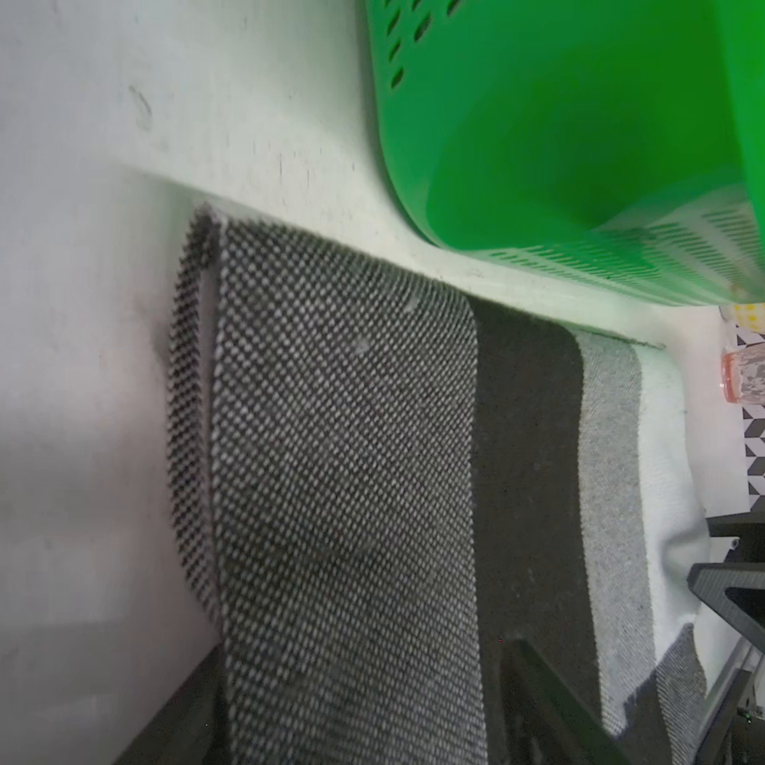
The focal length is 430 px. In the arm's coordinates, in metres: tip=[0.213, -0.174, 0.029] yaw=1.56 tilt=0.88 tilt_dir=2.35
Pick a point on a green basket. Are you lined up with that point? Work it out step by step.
Green basket: pixel (609, 141)
Going straight down, the gripper lands at: (285, 612)
Error right in the image ~ 0.039 m
Error up in the image ~ 0.101 m
Image right, in the arm's axes = (cos(yaw), sin(yaw)) = (cos(1.56), sin(1.56)) = (0.011, 1.000)
Image up, in the arm's axes = (-sin(yaw), cos(yaw)) = (-1.000, 0.011)
Move = error right * image right + error up * image up = 0.039 * (0.011, 1.000) + 0.101 * (-1.000, 0.011) = (-0.101, 0.040) m
Goal = tip + move = (0.213, -0.174) + (-0.101, 0.040) = (0.112, -0.134) m
Distance to move = sqrt((-0.101)**2 + 0.040**2) = 0.109 m
Lined up (within 0.02 m)? 0.109 >= 0.02, so no
